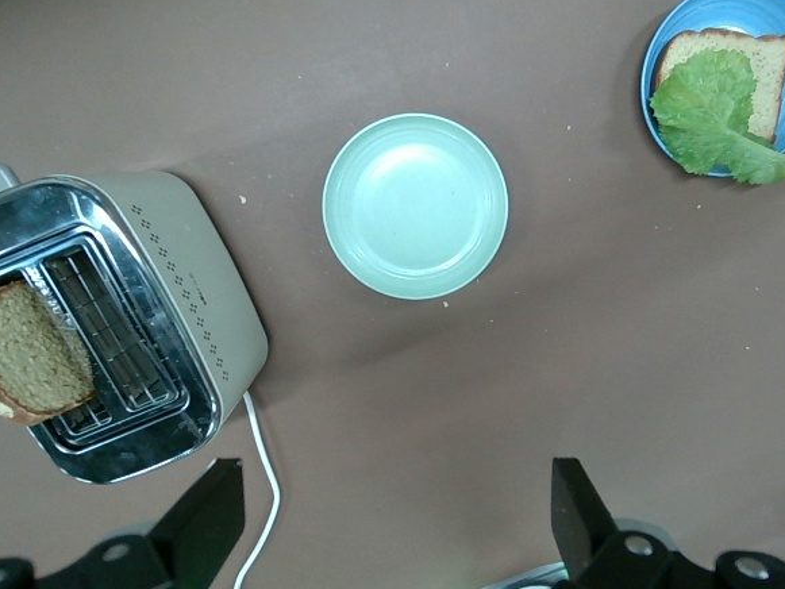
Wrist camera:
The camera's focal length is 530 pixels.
gap between jaw tips and the toaster @ (x=123, y=251)? Reply in plain English.
=> Around 33.6 cm to the toaster @ (x=123, y=251).
How far is it, along the gripper's heading, from the fingertips to the bread slice @ (x=42, y=360)? Reply in plain English.
=> Around 23.8 cm forward.
Teleop check — nudging the hand 23 cm forward, would it still be short of the mint-green plate @ (x=415, y=191)? True or false?
=> True.
Could you work out how far sideways the hand must move to line up with the bread slice @ (x=42, y=360)? Reply in plain English.
=> That's 29.5 cm to the left.
Up-down offset from the TCP line to the mint-green plate @ (x=415, y=191), per the wrist camera? Reply in plain English.
=> Nudge it 11.2 cm up.
